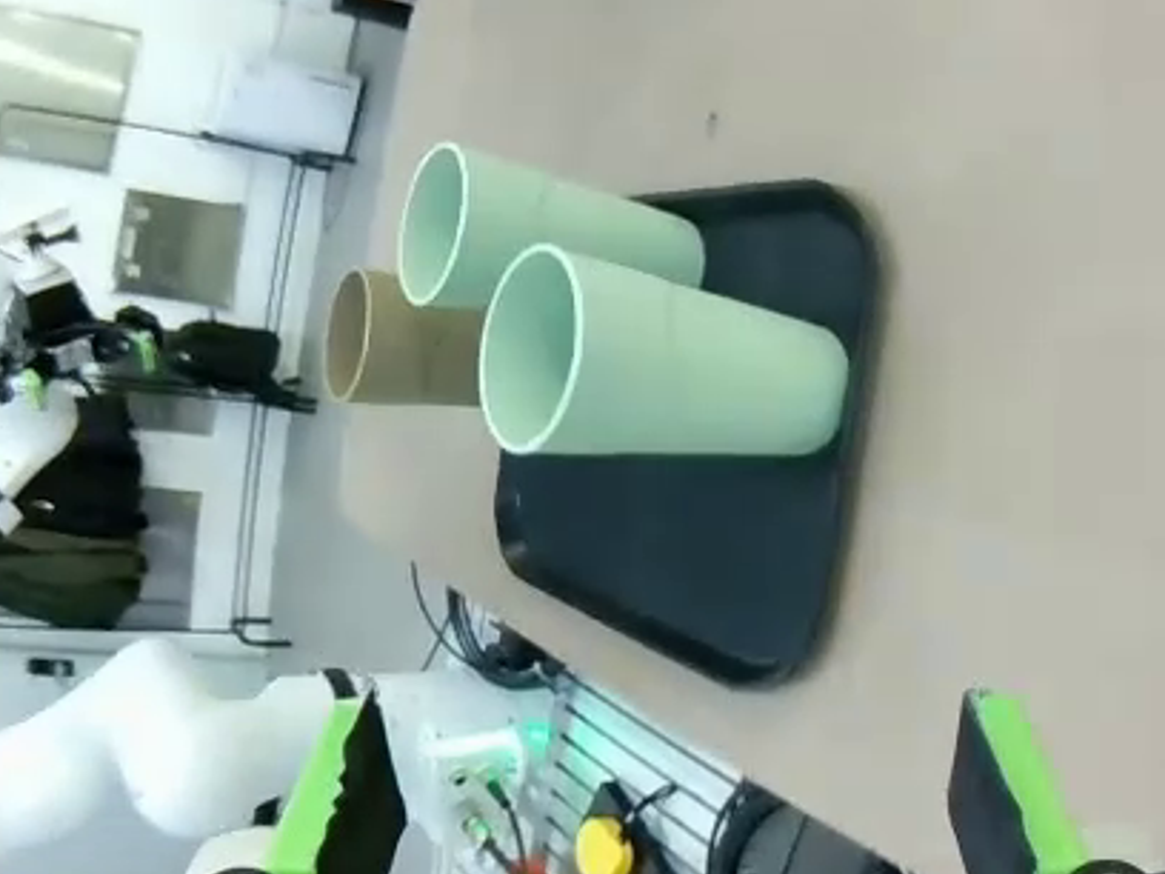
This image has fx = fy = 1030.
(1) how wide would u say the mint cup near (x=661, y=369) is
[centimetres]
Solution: Just about 7.4 cm.
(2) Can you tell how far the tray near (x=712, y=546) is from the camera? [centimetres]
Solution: It's about 56.4 cm away.
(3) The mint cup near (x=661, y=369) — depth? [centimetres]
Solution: Depth: 41.2 cm.
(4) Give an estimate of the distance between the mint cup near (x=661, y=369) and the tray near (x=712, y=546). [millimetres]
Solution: ~177 mm
